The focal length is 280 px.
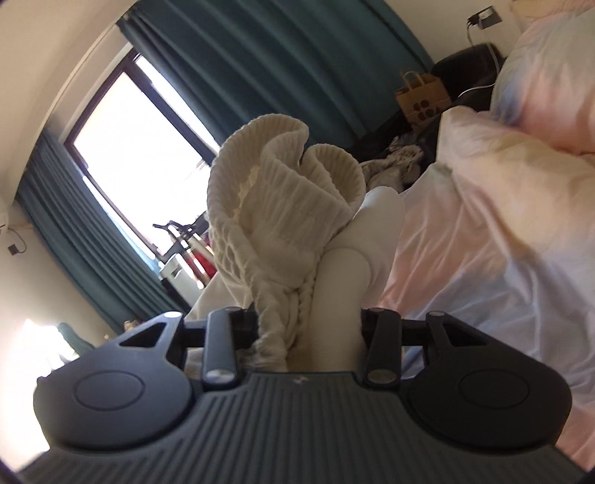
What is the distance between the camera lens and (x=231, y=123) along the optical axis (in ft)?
4.80

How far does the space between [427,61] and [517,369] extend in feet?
6.47

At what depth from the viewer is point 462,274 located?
0.39 metres

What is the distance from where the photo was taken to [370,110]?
5.065 feet

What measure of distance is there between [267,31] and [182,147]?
976 millimetres

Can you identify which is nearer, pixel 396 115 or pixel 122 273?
pixel 396 115

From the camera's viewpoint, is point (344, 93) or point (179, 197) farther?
point (179, 197)

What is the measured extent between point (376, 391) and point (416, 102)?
1.55m

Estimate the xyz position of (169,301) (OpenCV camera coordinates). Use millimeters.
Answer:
(-979, 508, 1813)

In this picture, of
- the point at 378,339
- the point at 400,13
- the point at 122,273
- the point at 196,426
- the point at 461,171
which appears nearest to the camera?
the point at 196,426

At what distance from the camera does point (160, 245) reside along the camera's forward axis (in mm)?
1911

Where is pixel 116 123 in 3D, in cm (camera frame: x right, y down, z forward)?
(-141.2, -81.6, 163.1)

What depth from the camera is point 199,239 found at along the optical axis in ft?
4.88

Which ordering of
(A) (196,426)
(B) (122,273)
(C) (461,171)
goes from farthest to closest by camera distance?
(B) (122,273) → (C) (461,171) → (A) (196,426)

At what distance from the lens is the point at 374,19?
1353 millimetres

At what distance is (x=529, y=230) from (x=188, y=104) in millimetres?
1666

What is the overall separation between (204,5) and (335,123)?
3.876ft

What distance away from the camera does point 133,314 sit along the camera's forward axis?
185.9cm

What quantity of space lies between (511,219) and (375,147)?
1.14 m

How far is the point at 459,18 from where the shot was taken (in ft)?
3.01

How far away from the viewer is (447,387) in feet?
0.16

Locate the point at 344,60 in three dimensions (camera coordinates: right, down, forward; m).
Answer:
(0.251, -1.038, 1.443)

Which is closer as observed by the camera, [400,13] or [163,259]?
[400,13]
